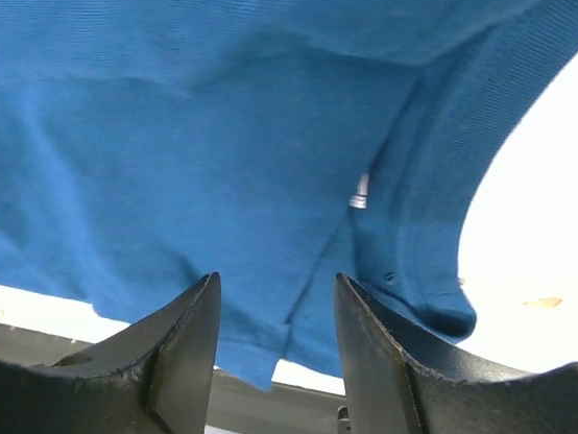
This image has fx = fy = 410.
Prompt: Distance, pixel 270,143 to the blue cloth at 199,133?
Response: My estimate is 0.027 m.

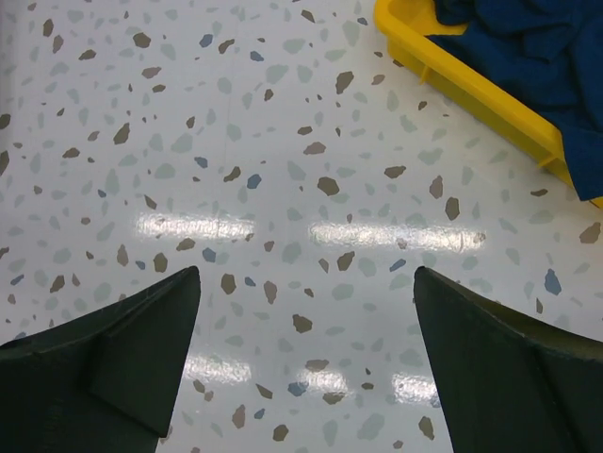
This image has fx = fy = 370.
Prompt: Distance, the navy shirt at 546,57 to the yellow tray at 470,88?
Response: My estimate is 0.077 m.

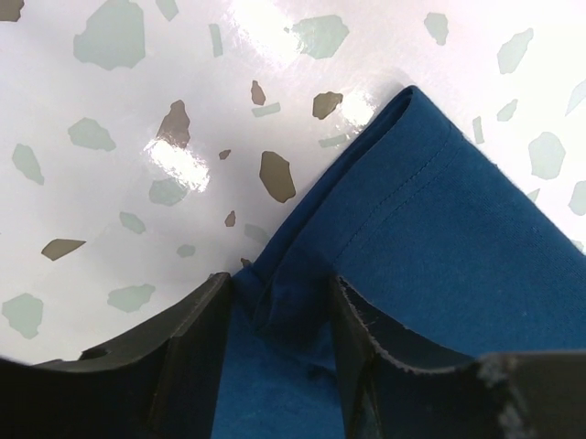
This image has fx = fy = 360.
Prompt: Distance, pixel 131,73 to pixel 537,145?
Response: My estimate is 0.158 m.

